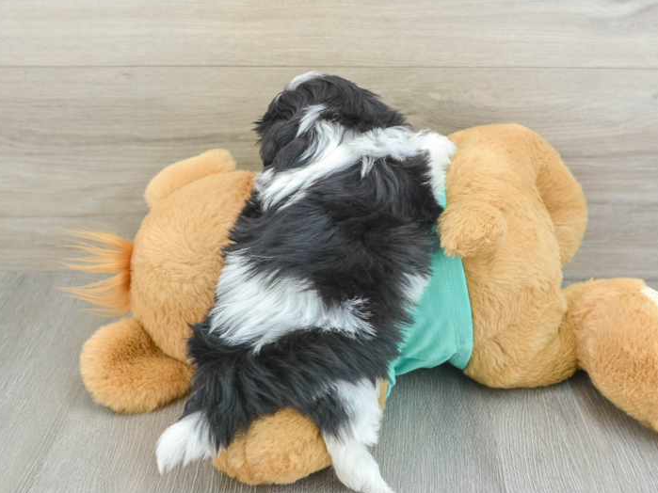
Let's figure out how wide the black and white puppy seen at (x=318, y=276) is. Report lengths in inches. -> 5.0 in
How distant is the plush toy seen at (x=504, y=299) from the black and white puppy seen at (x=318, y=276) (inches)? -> 5.9 in
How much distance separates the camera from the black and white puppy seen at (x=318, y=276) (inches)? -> 20.4 in
